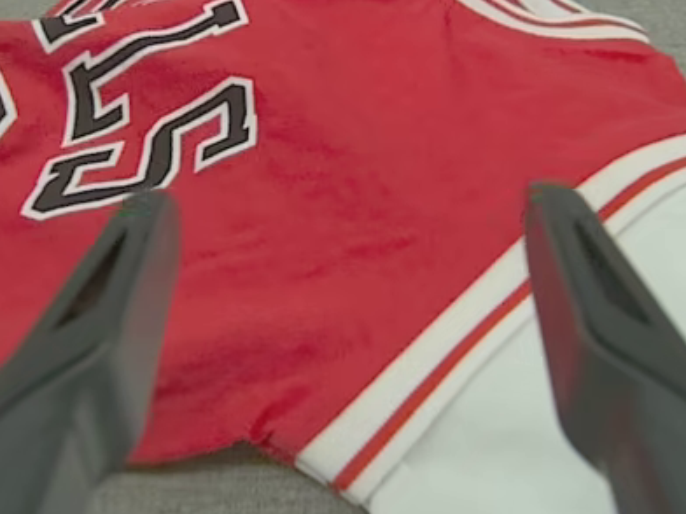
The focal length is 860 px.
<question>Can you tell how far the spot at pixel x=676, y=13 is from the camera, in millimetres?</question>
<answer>318</answer>
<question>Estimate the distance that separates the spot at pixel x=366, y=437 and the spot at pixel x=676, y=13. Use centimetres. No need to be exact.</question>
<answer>22</answer>
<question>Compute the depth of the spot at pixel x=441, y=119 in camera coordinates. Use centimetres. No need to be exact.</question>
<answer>25</answer>
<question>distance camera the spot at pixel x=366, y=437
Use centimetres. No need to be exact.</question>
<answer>20</answer>
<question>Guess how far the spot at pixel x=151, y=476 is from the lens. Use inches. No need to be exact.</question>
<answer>8</answer>
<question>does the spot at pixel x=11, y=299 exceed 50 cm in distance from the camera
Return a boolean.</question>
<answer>False</answer>
